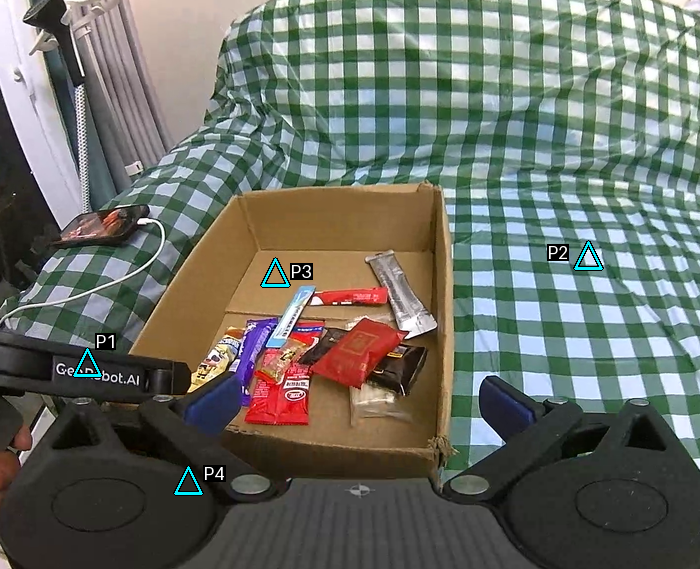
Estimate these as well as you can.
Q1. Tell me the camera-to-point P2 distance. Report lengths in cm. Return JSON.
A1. {"estimate_cm": 48.6}

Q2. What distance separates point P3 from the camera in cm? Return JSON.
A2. {"estimate_cm": 52.1}

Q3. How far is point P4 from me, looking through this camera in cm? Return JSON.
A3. {"estimate_cm": 5.4}

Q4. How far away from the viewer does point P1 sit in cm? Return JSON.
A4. {"estimate_cm": 12.8}

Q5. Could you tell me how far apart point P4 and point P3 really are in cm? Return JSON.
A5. {"estimate_cm": 47.7}

